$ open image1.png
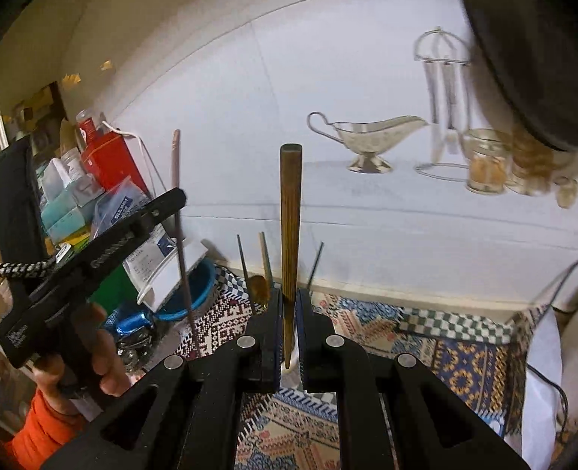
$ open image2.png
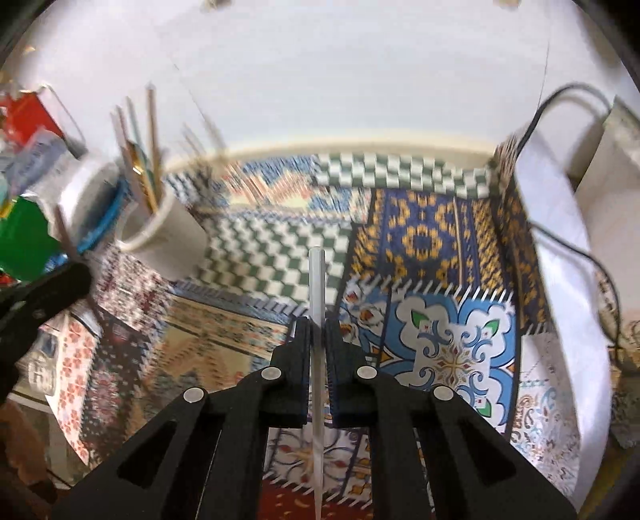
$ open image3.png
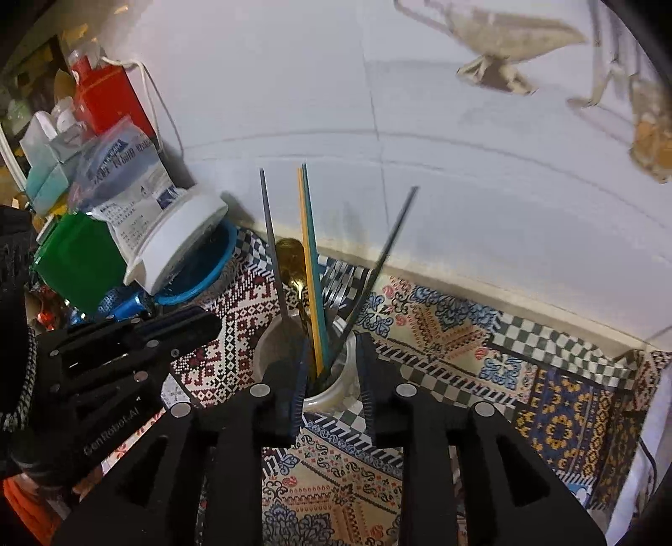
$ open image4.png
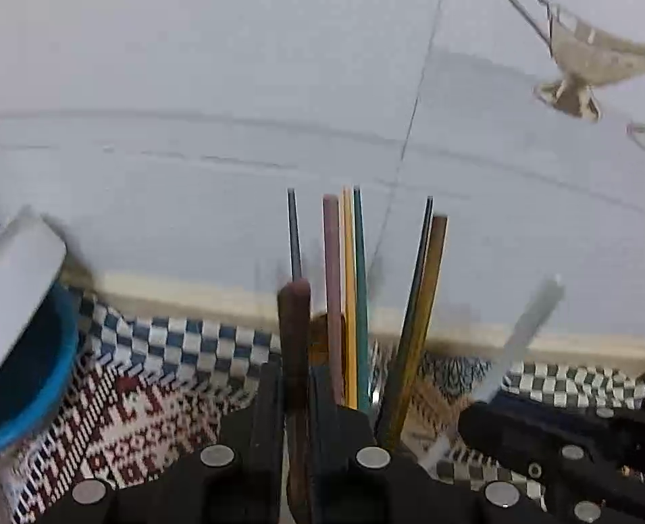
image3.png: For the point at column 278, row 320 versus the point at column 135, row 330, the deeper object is the point at column 278, row 320.
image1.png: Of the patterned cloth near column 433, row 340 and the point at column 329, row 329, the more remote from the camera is the patterned cloth near column 433, row 340.
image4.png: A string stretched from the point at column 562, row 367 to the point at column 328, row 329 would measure 30.5 centimeters.
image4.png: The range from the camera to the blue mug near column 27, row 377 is 24.6 centimeters.
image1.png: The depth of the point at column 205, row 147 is 34.0 centimeters.
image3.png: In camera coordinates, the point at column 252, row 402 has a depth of 7.3 centimeters.
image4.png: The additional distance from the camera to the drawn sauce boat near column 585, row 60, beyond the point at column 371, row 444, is 10.8 centimeters.
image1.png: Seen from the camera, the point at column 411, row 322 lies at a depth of 33.1 centimeters.
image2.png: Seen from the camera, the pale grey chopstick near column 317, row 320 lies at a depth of 11.8 centimeters.
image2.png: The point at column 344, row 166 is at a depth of 29.3 centimeters.
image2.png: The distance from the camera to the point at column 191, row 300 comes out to 26.3 centimeters.
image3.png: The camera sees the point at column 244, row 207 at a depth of 40.8 centimeters.
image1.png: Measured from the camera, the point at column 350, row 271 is 37.6 centimeters away.
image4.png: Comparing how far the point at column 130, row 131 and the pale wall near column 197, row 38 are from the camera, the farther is the point at column 130, row 131.
